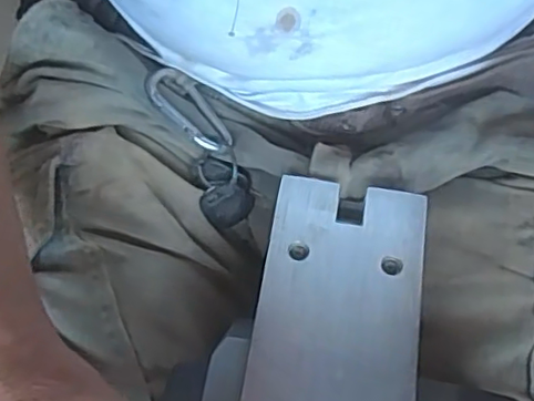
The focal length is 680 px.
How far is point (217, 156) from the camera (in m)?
0.372
